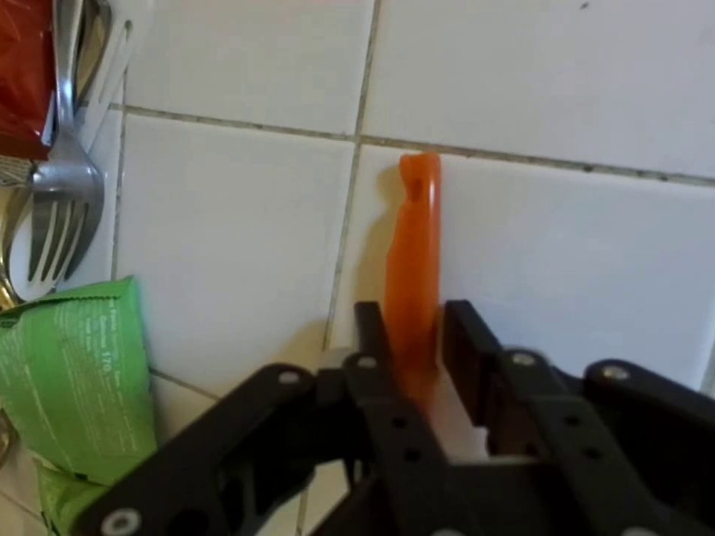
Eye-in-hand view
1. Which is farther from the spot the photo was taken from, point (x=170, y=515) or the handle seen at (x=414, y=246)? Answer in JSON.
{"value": "handle seen at (x=414, y=246)"}
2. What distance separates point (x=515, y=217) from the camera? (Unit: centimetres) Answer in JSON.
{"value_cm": 16.9}
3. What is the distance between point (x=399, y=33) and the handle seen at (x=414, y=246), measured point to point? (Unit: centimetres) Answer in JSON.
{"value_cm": 7.0}
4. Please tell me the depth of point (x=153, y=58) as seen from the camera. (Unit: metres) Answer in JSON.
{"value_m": 0.225}
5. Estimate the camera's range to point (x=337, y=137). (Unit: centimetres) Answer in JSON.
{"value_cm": 19.2}
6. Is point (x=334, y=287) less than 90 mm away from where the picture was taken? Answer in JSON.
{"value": false}
